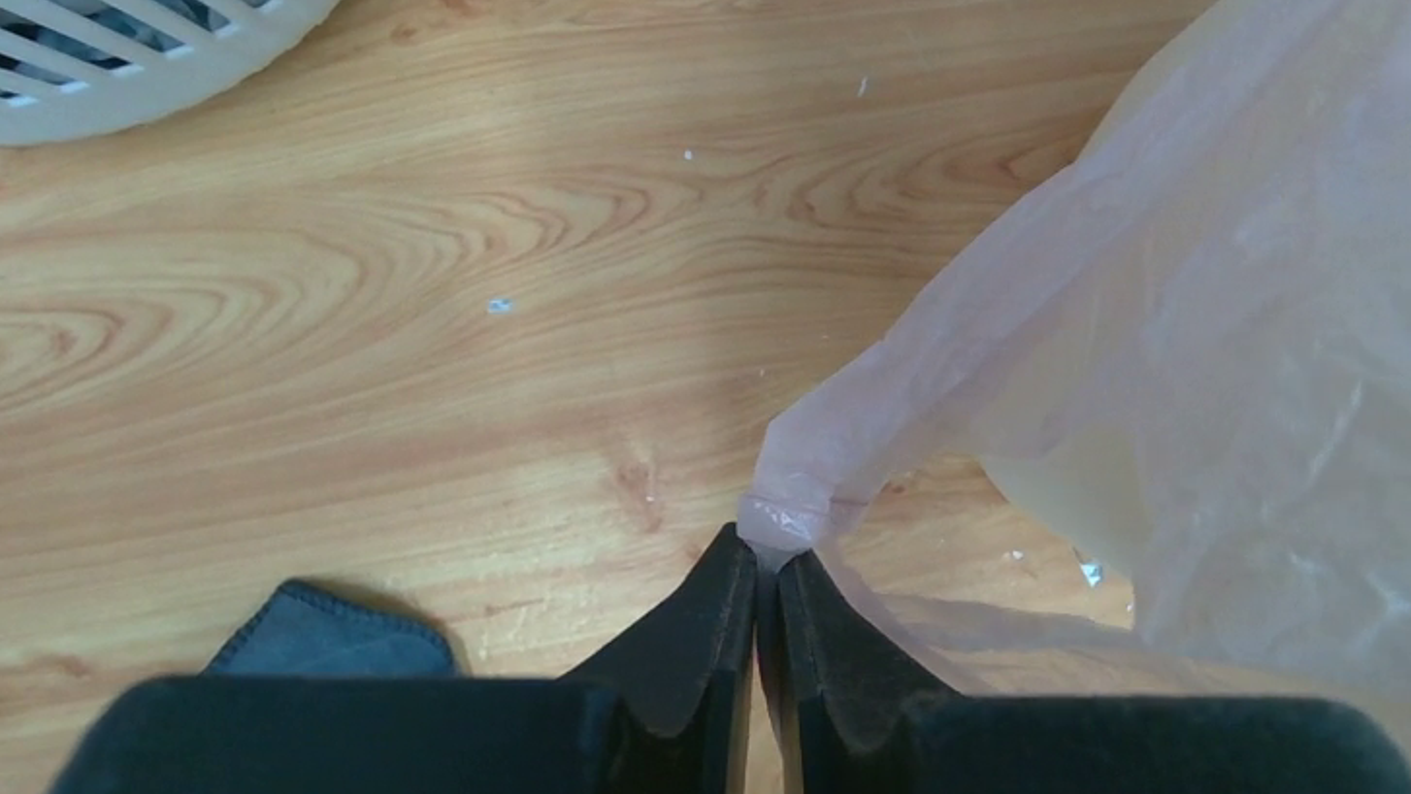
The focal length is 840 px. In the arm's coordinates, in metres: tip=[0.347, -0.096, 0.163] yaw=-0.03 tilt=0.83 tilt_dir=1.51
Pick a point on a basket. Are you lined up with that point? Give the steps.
Basket: pixel (76, 55)
Where the gripper would land if lowered vertically: (754, 481)
Gap right in the image: about -0.165 m
Gap up in the image: about 0.108 m
Image right, in the arm's axes = (cos(yaw), sin(yaw)) = (cos(-0.03), sin(-0.03)) = (1.000, -0.030)
Image up, in the arm's axes = (-sin(yaw), cos(yaw)) = (0.030, 1.000)
Move = gap right * image right + gap up * image up = -0.165 * (1.000, -0.030) + 0.108 * (0.030, 1.000) = (-0.162, 0.113) m
Goal = tip + move = (0.347, -0.096) + (-0.162, 0.113) = (0.185, 0.017) m
Length of the move = sqrt((-0.162)^2 + 0.113^2) = 0.198 m
Lined up (within 0.02 m)? 0.198 >= 0.02, so no
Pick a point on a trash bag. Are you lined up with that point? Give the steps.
Trash bag: pixel (1235, 350)
Where the gripper would land if lowered vertically: (754, 481)
Gap right in the image: about 0.162 m
Gap up in the image: about 0.048 m
Image right, in the arm's axes = (cos(yaw), sin(yaw)) = (cos(-0.03), sin(-0.03)) = (1.000, -0.030)
Image up, in the arm's axes = (-sin(yaw), cos(yaw)) = (0.030, 1.000)
Move = gap right * image right + gap up * image up = 0.162 * (1.000, -0.030) + 0.048 * (0.030, 1.000) = (0.163, 0.043) m
Goal = tip + move = (0.347, -0.096) + (0.163, 0.043) = (0.510, -0.053) m
Length of the move = sqrt(0.163^2 + 0.043^2) = 0.169 m
Lined up (within 0.02 m)? 0.169 >= 0.02, so no
